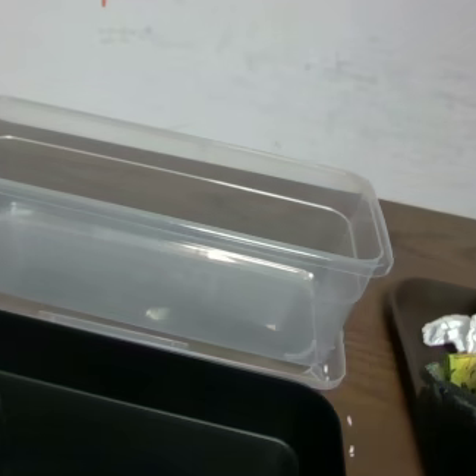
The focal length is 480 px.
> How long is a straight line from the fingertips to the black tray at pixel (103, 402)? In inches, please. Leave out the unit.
8.2
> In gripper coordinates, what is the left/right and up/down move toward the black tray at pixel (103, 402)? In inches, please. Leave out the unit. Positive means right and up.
-2.4, -5.5
